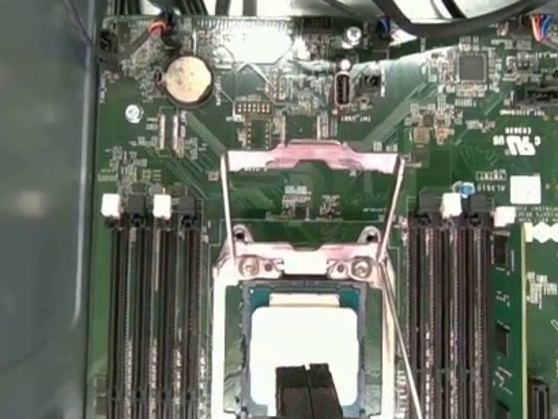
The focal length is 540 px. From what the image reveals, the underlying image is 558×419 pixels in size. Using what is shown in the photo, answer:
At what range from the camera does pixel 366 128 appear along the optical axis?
231mm

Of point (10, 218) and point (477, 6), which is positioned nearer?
point (10, 218)

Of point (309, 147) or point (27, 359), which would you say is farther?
point (309, 147)

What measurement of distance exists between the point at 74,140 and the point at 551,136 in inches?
7.92

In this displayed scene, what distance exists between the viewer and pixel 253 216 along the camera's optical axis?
231 millimetres

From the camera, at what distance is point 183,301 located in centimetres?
22.8

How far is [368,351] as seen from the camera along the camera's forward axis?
229 millimetres

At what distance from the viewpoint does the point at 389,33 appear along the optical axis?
0.710 feet

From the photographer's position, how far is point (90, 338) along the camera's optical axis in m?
0.229

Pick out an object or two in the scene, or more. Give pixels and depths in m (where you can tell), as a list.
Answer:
- cover (312, 155)
- cpu (306, 347): 0.221 m

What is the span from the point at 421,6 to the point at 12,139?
0.604 feet

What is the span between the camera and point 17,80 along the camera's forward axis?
0.545ft

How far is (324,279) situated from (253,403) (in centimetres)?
5.7

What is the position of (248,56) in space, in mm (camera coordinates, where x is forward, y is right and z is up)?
(232, -13, 67)

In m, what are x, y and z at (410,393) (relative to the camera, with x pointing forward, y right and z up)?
(0.228, 0.054, -0.076)

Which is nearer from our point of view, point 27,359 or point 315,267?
point 27,359

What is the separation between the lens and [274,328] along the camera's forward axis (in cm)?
22.2
